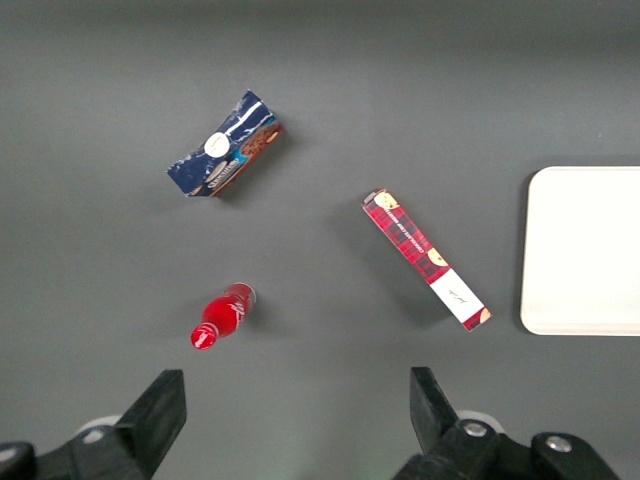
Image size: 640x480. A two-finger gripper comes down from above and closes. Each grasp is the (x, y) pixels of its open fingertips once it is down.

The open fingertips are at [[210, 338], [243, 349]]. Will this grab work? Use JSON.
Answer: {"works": false, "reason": "finger_hits_object"}

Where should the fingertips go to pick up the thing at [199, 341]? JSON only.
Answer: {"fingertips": [[196, 351], [220, 309]]}

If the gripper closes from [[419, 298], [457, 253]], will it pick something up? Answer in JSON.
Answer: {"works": true}

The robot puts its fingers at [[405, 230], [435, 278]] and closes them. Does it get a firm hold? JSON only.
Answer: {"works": false, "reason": "too_narrow"}

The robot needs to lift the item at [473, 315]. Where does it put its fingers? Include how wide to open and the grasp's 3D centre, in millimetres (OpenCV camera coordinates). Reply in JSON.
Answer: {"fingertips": [[406, 269], [437, 243]], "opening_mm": 58, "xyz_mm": [141, 16, 554]}

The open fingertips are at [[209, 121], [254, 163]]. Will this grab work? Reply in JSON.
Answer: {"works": true}

